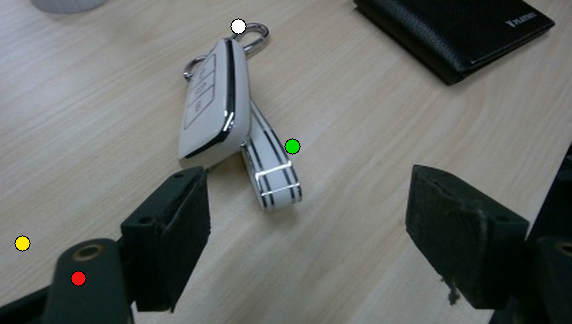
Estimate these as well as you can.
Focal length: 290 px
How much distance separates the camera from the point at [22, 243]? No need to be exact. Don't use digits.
Thirteen centimetres.
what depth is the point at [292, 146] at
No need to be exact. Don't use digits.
Sixteen centimetres.
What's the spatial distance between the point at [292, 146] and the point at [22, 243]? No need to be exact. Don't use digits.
Thirteen centimetres.
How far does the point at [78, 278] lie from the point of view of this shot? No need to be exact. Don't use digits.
Five centimetres.
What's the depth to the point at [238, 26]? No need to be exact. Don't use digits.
Twenty-one centimetres.
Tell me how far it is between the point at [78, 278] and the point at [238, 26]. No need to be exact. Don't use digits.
Nineteen centimetres.
